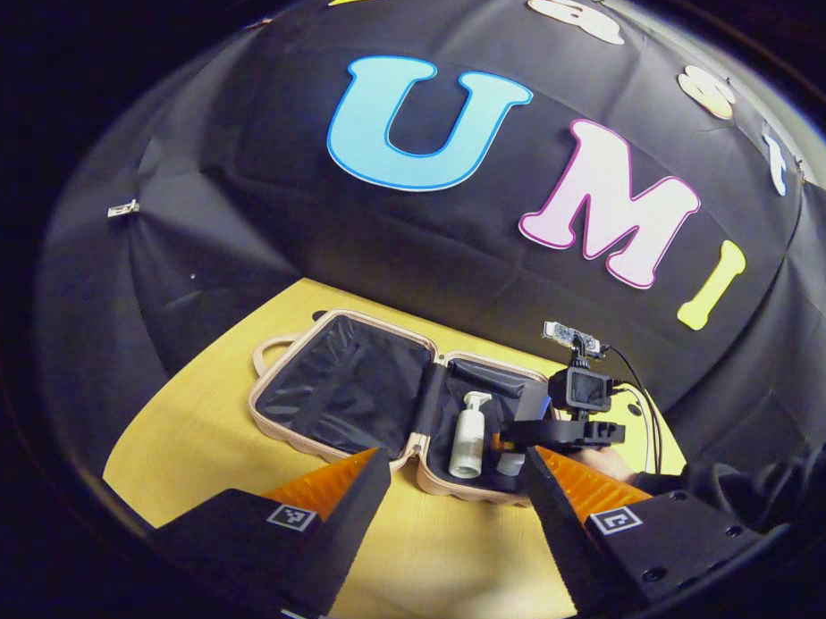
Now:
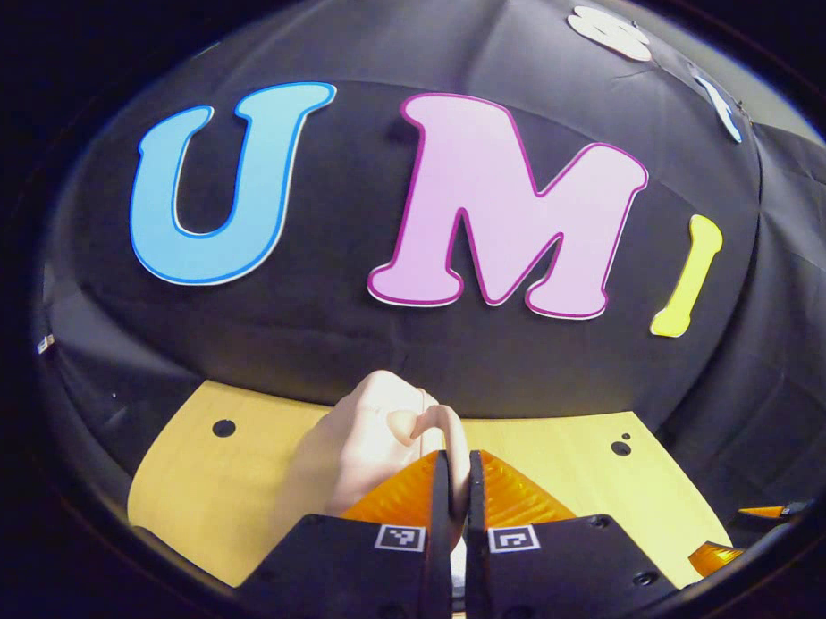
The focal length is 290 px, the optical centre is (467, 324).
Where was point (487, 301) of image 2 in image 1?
[584, 255]
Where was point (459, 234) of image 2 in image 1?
[582, 209]
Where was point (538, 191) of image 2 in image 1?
[632, 197]
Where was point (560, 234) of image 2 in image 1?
[637, 226]
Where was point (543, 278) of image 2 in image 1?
[620, 251]
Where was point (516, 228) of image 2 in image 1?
[614, 215]
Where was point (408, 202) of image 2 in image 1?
[560, 180]
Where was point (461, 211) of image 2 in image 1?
[587, 195]
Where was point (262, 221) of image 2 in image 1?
[463, 160]
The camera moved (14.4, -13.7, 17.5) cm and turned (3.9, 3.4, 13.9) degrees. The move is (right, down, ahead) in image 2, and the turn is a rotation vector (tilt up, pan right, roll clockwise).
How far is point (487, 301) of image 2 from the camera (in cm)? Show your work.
Match in image 1: (584, 255)
Lens distortion: too large to triangulate
Depth by eye ≈ 40.9 cm
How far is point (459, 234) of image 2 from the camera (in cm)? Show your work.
Match in image 1: (582, 209)
Lens distortion: too large to triangulate
Depth by eye ≈ 35.7 cm
